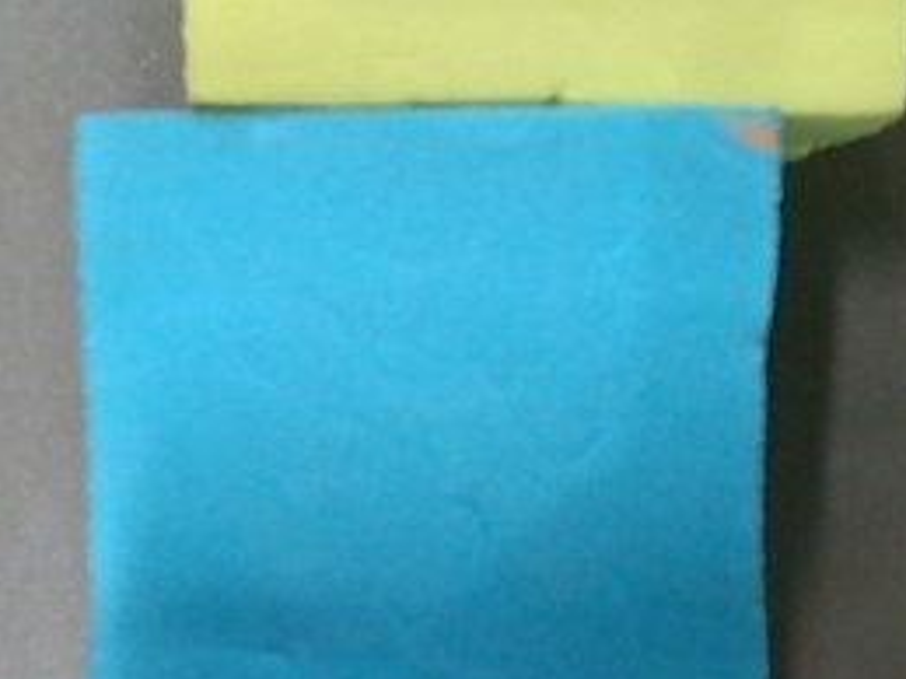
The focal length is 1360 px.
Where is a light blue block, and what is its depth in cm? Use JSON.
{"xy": [425, 365], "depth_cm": 11.4}
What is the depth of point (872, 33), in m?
0.113
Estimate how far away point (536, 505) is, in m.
0.113
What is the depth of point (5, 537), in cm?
18.0
